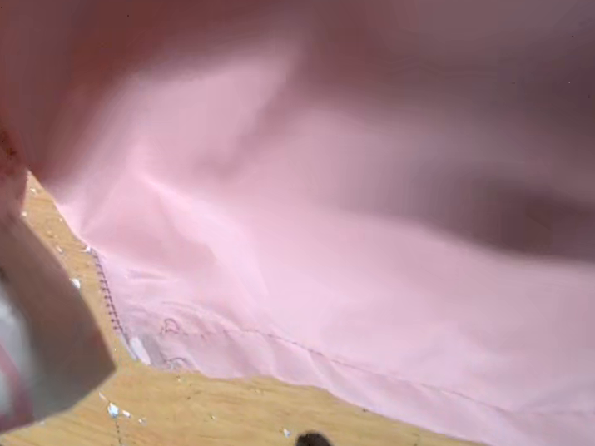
Input: Pixel (253, 211) — depth, in millimeters?
Output: 141
Input: Check: pixel (461, 322) nearer than 270 mm to camera? Return a boolean.
Output: True
Input: What distance separates pixel (288, 82) from the camera, in millimeters?
Output: 126
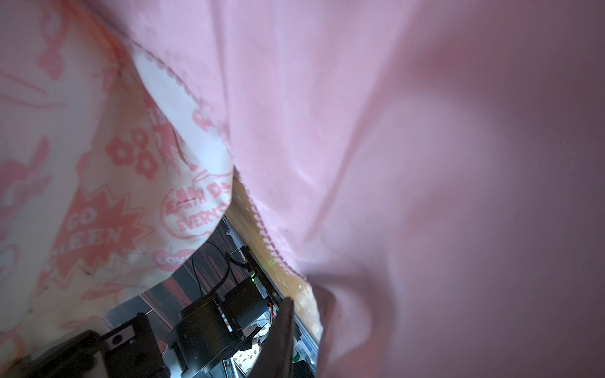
Input: Pixel (256, 319) — depth, in millimeters?
Output: 348
Input: Check: pixel (139, 337) nearer than 70 mm to camera? Return a boolean.
Output: False
Input: What distance separates pixel (200, 225) from the camera, in millimeters?
Output: 135
